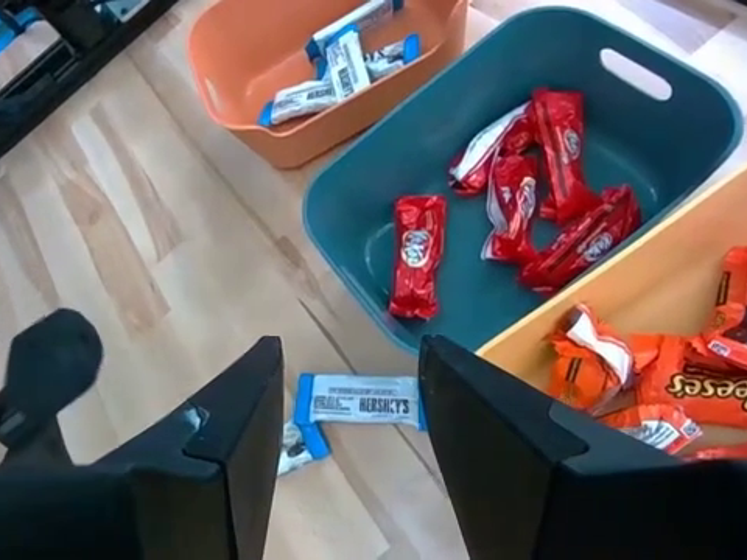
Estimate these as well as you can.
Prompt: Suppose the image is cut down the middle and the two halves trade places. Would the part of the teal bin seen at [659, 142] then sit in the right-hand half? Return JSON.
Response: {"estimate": "no"}

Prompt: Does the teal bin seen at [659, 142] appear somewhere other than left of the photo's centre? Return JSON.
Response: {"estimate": "yes"}

